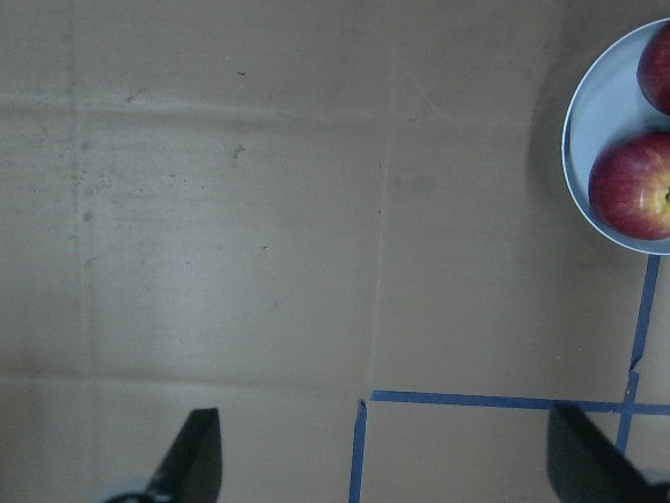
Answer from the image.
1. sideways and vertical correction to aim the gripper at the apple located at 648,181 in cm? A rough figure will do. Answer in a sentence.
Depth aside, aligning with the apple located at 648,181 needs a move of 20 cm to the right and 7 cm up.
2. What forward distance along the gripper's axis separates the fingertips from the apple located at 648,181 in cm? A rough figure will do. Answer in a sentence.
The along-axis distance from the fingertips to the apple located at 648,181 works out to 22 cm.
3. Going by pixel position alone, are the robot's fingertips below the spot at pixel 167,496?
No.
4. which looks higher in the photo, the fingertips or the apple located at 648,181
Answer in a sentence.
In the photo, the apple located at 648,181 appears higher than the fingertips.
